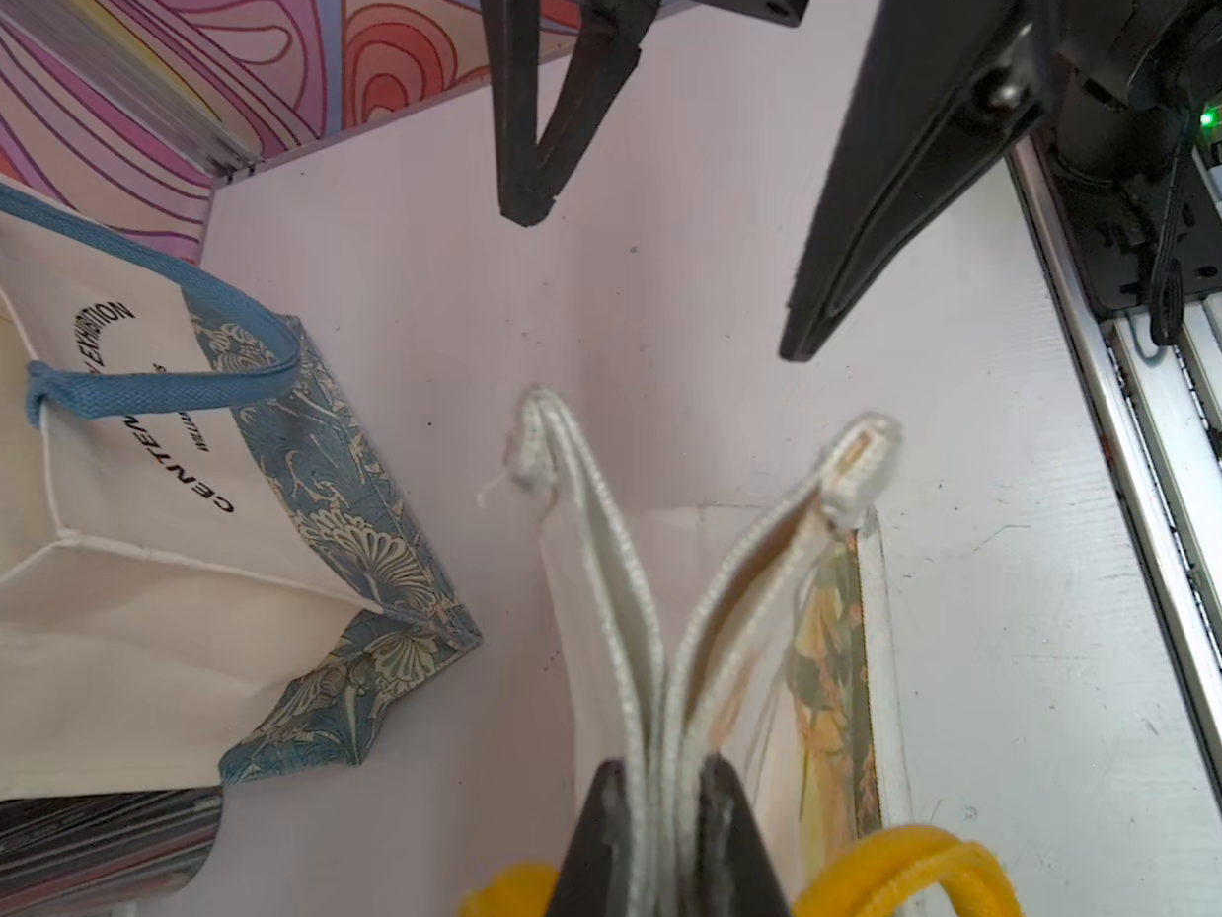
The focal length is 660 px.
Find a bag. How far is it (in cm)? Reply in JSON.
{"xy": [125, 582], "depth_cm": 24.4}
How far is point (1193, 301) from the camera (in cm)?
35.9
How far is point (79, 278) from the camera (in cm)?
38.3
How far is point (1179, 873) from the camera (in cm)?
28.7
